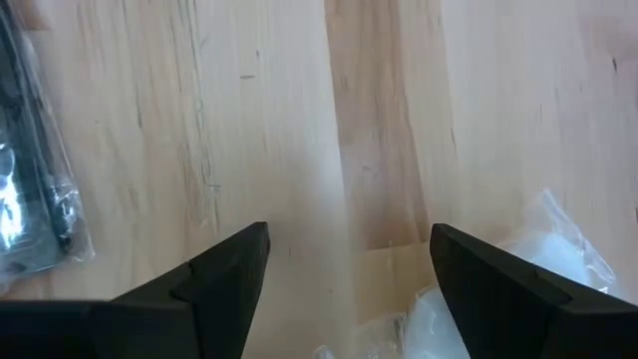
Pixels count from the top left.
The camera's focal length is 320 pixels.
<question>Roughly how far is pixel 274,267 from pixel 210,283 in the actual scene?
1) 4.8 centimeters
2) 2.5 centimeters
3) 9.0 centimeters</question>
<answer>1)</answer>
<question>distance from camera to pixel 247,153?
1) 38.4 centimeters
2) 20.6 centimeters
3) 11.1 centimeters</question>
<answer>3)</answer>
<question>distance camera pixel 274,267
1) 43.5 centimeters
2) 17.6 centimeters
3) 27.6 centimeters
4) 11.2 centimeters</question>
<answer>4)</answer>
